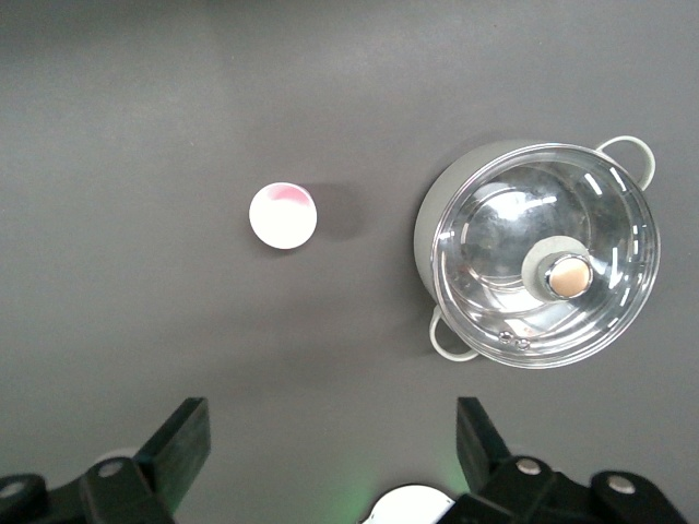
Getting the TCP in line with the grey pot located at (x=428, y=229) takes 101 millimetres to the right and 61 millimetres up.
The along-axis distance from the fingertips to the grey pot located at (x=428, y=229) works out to 328 millimetres.
